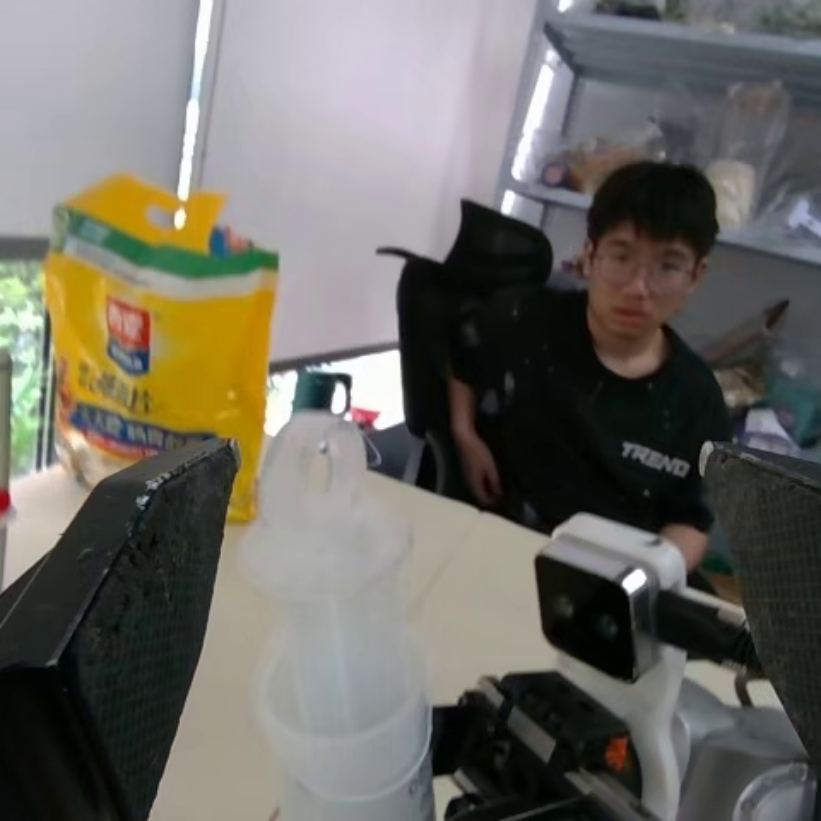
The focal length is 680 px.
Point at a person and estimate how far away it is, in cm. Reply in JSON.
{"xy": [631, 401], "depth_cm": 106.2}
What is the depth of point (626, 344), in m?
1.030
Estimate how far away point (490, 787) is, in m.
0.221
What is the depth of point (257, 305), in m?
0.563
